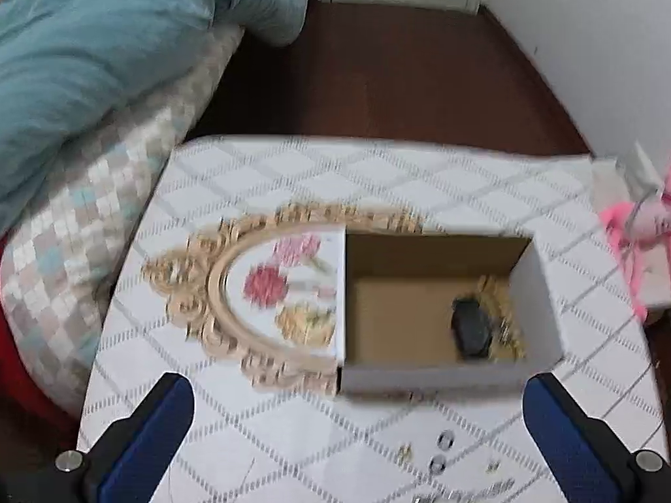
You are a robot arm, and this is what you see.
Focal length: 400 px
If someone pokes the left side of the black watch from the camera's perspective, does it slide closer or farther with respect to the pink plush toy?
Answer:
closer
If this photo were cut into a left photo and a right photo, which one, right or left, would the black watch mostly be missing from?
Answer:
left
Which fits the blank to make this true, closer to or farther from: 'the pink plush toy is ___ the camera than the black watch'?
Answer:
farther from
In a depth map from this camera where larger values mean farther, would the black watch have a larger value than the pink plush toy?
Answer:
no
